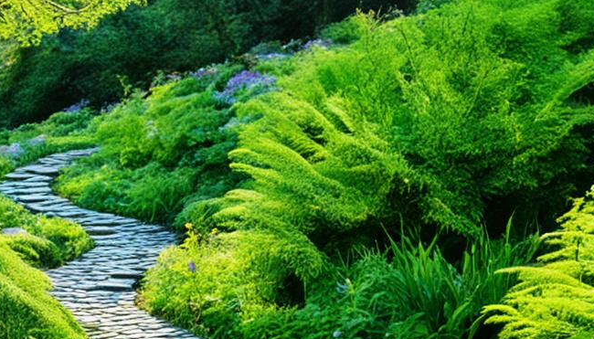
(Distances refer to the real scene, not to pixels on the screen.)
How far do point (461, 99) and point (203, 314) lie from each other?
2.44 m

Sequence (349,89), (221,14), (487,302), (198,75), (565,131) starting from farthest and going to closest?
(221,14)
(198,75)
(349,89)
(565,131)
(487,302)

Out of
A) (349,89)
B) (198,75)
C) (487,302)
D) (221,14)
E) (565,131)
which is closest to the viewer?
(487,302)

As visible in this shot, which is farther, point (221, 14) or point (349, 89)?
point (221, 14)

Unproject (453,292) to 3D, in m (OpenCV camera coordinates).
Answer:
(0.92, 0.74, 4.64)

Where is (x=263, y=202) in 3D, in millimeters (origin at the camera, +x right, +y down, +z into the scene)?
(-256, 248, 5637)

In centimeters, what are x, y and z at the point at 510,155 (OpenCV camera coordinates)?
(148, -9, 562)

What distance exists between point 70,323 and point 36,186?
7600mm

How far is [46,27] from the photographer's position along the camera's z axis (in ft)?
18.8

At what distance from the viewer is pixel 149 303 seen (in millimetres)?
6054

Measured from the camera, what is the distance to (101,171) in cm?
1097

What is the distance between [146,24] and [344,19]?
5.00m

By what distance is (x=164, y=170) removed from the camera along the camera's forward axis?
10222 mm

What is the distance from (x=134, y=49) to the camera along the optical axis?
18.7m

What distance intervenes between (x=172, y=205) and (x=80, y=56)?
10.4 metres

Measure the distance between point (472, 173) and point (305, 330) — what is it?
5.67 feet

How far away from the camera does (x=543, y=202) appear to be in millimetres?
5881

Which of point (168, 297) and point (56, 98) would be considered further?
point (56, 98)

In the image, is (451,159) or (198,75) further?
(198,75)

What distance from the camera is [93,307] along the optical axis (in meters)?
5.95

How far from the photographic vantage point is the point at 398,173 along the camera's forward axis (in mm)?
5401

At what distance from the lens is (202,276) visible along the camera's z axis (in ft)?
19.7

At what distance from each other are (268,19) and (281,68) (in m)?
7.88
